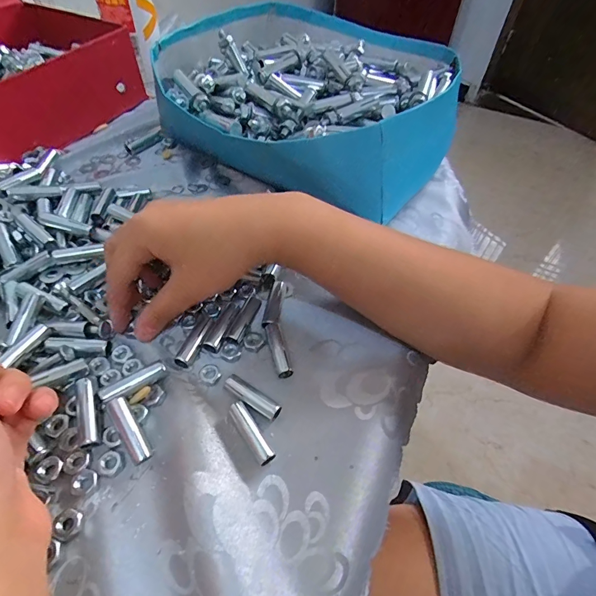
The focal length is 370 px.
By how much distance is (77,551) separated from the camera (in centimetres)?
19.0

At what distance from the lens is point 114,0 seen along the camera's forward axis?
0.43 m

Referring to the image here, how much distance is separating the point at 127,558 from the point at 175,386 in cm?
9.1

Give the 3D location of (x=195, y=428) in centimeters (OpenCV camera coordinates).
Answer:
(-6.1, 7.8, 22.4)

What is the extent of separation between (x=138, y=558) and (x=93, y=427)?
0.07 meters

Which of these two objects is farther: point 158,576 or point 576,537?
point 576,537

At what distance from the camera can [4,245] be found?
0.29 meters

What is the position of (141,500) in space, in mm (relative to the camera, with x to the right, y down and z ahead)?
(-86, 111, 205)

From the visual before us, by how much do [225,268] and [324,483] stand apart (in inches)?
5.50

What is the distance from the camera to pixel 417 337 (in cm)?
25.9

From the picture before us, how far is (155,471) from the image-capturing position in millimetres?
214

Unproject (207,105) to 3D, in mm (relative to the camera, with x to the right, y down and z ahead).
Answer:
(-77, -163, 317)

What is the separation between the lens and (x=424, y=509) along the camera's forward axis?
1.061ft

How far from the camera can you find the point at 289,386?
25.1 cm

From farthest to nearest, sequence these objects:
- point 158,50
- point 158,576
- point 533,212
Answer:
1. point 533,212
2. point 158,50
3. point 158,576

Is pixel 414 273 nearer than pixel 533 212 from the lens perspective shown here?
Yes

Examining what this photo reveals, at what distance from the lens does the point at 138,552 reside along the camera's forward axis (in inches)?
7.47

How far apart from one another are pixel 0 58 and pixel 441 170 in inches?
18.65

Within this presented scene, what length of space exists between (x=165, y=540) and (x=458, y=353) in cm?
21.0

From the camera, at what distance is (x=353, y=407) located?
242 mm

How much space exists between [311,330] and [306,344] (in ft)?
0.04

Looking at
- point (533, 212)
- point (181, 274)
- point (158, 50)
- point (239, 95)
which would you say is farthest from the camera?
point (533, 212)

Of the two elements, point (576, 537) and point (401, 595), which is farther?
point (576, 537)
